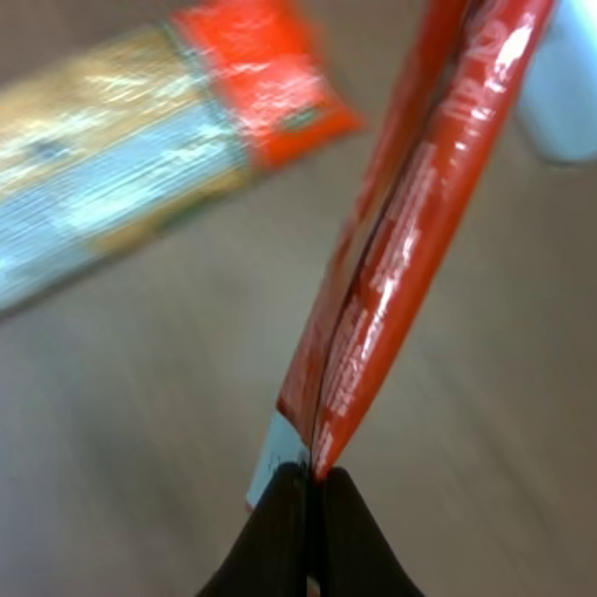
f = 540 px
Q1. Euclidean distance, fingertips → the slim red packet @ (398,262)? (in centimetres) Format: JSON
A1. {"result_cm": 4.4}

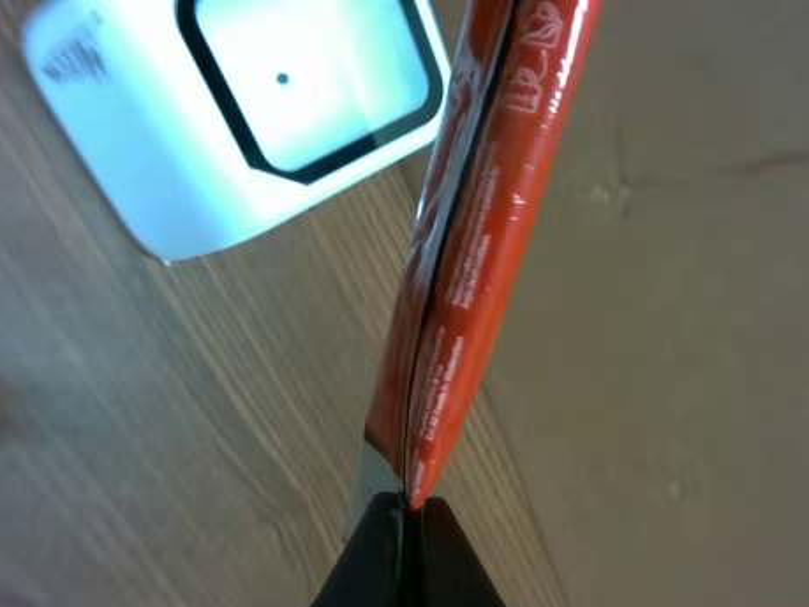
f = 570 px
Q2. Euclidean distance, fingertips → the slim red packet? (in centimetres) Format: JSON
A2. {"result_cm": 7.5}

